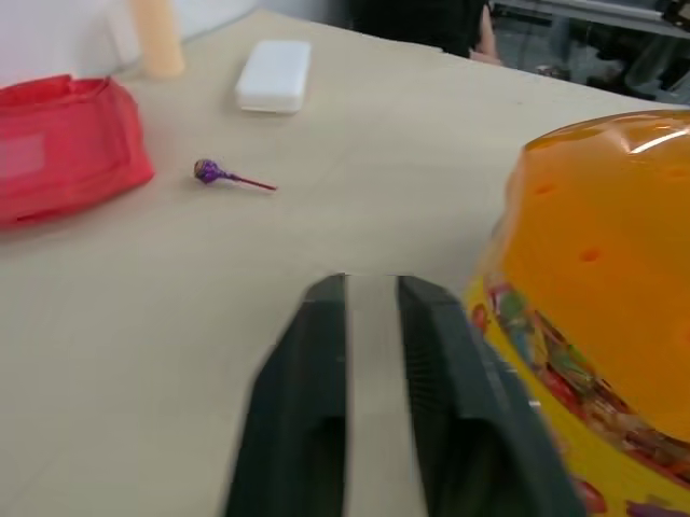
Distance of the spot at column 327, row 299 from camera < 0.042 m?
no
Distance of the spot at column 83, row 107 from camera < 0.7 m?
yes
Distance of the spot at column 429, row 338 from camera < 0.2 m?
yes
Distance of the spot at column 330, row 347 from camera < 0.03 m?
no
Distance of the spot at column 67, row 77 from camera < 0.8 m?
yes
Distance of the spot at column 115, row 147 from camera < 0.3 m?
no
